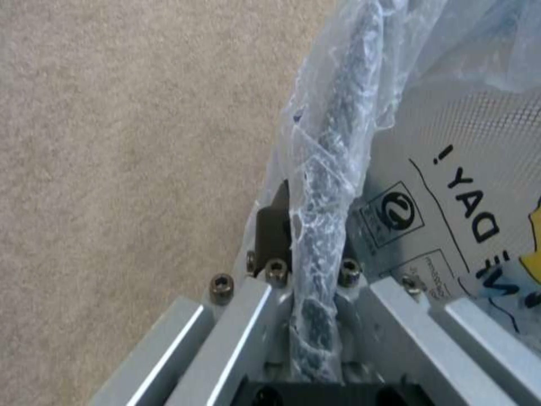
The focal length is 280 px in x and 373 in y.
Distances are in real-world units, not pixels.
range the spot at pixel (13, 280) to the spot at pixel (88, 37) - 216 mm
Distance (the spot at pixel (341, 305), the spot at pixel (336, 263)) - 12 mm
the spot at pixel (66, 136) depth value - 304 mm
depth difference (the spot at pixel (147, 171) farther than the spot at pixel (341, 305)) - 215 mm
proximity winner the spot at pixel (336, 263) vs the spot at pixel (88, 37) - The spot at pixel (336, 263)
